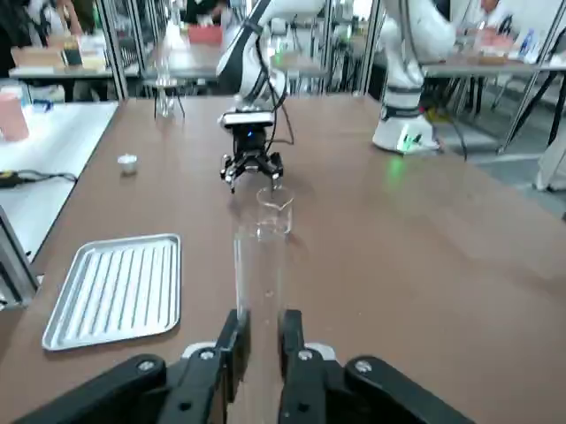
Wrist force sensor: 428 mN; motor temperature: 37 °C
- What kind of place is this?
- A lab or workshop
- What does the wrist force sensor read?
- The wrist force sensor reads 428 mN.
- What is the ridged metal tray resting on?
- The brown tabletop
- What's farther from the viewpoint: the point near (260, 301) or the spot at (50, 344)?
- The spot at (50, 344).
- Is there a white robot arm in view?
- Yes, a white robot arm is in view.
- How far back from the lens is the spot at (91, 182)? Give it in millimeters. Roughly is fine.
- 926mm.
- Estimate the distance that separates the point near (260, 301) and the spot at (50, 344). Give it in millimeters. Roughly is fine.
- 526mm.
